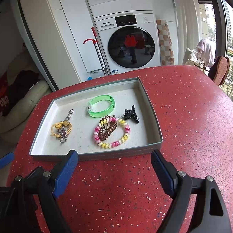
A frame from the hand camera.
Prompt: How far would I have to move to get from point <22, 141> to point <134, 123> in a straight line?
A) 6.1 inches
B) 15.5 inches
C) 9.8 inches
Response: B

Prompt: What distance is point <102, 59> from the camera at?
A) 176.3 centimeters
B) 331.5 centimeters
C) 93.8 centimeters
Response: C

